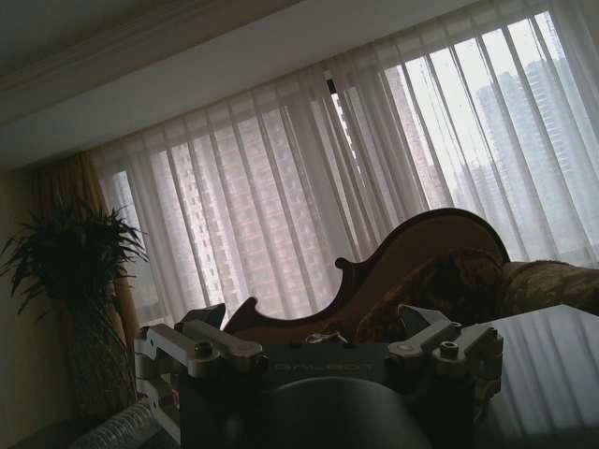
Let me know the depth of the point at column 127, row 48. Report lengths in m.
1.926m
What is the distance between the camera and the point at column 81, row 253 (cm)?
203.4cm
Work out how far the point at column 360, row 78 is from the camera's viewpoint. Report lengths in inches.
102.4in
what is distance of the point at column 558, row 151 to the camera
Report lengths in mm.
2325mm
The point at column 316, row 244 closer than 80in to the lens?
No
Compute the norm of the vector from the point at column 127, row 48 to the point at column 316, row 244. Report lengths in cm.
163.4cm
